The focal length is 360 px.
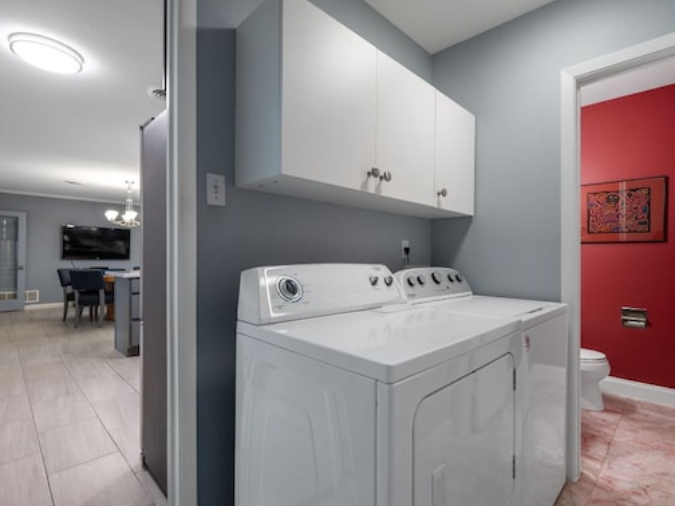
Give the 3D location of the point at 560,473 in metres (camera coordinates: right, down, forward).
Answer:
(1.02, 1.01, 1.56)

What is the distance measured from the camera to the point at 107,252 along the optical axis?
8.70 meters

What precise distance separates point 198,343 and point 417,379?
0.85 m

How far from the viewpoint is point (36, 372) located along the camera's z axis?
3.46 m

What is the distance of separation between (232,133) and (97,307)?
240 inches

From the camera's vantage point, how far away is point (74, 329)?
18.0 ft

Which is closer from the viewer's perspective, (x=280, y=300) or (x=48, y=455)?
(x=280, y=300)

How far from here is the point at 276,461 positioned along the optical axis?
3.34ft

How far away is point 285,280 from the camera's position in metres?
1.26

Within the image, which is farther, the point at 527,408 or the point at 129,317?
the point at 129,317

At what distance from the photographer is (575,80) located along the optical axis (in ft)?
5.78

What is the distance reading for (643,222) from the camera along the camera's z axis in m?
2.65

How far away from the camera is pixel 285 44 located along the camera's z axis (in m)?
1.20

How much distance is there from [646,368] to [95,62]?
4.66 metres

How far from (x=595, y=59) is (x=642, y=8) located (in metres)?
0.24

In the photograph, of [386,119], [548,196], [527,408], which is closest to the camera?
[527,408]

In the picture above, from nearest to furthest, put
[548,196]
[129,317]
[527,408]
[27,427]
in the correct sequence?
[527,408], [548,196], [27,427], [129,317]

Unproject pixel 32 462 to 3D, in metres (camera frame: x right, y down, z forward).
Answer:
(-1.58, 1.09, 1.97)

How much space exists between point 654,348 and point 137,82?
14.9 ft

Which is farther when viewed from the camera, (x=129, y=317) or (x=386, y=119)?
(x=129, y=317)

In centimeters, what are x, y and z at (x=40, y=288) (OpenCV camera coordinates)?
(-615, 75, 797)

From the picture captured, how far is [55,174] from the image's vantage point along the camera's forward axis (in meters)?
6.15

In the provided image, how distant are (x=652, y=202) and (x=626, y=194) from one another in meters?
0.19
